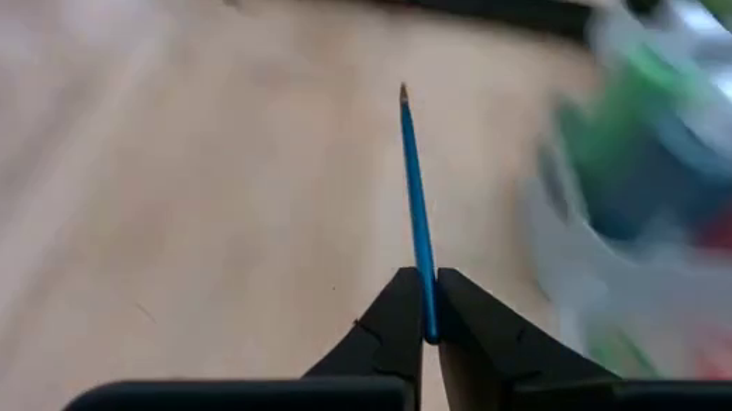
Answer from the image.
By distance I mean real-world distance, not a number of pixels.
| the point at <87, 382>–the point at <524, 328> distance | 257 millimetres |
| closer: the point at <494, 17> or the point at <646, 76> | the point at <646, 76> |
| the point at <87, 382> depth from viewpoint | 246 millimetres |
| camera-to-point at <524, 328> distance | 72 millimetres |
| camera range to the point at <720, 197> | 209 millimetres |
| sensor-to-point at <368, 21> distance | 499 millimetres |
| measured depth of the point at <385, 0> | 527 millimetres |
